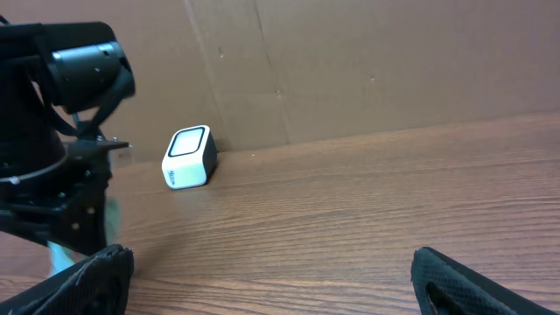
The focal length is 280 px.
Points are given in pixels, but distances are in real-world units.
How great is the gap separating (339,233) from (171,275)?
22.4 centimetres

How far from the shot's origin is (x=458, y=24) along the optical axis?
0.479 meters

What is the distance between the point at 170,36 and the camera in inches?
23.90

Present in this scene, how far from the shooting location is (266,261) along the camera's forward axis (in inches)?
13.66

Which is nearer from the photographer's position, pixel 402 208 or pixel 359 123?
pixel 402 208

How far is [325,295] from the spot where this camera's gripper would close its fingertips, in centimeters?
22.4

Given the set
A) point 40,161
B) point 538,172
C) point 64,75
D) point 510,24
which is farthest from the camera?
point 510,24

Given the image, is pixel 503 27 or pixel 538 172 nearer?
pixel 538 172

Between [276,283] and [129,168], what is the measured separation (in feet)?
2.037

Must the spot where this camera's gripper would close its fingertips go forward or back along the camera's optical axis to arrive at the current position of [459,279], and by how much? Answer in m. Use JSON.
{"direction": "back", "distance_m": 0.024}

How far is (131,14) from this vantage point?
1.981ft

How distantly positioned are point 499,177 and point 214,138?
564 millimetres

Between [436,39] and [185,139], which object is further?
[185,139]

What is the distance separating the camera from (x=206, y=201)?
20.12 inches

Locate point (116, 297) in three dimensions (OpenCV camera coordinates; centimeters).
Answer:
(-4.9, 4.3, 8.6)

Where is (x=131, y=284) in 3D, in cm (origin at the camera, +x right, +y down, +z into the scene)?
(-18.9, 16.7, 36.5)

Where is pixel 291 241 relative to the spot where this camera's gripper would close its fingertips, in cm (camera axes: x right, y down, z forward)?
(1.9, 7.5, 27.3)

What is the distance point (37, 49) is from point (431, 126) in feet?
1.977

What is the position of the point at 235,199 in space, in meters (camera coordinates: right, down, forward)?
(-0.072, 0.076, 0.493)

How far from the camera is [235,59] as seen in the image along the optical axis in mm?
597

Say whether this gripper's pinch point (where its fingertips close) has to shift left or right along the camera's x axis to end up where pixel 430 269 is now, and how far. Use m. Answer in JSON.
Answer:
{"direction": "right", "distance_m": 0.046}

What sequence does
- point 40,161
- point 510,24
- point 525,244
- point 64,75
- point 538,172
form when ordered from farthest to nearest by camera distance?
point 510,24 > point 538,172 > point 525,244 > point 40,161 > point 64,75

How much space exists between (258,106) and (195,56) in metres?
0.173

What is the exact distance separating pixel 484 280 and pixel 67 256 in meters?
0.310

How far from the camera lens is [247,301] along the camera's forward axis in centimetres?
30.2

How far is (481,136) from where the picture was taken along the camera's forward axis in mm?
488

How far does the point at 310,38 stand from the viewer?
544 mm
